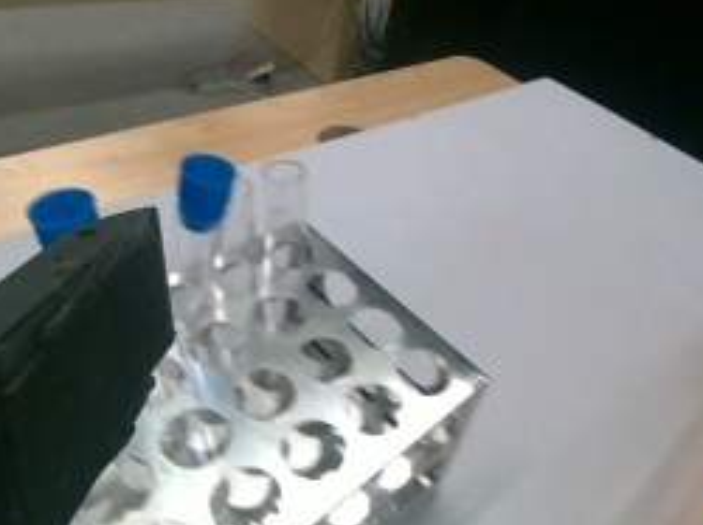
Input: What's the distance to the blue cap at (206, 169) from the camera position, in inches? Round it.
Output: Approximately 7 inches.
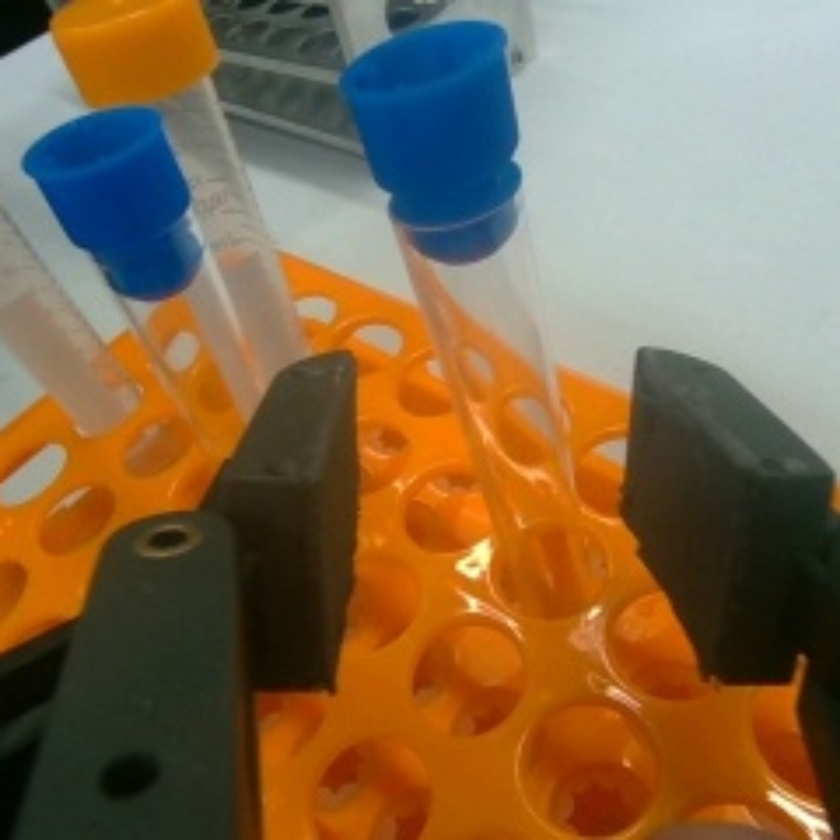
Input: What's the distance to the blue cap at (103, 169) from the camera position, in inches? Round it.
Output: Approximately 3 inches.
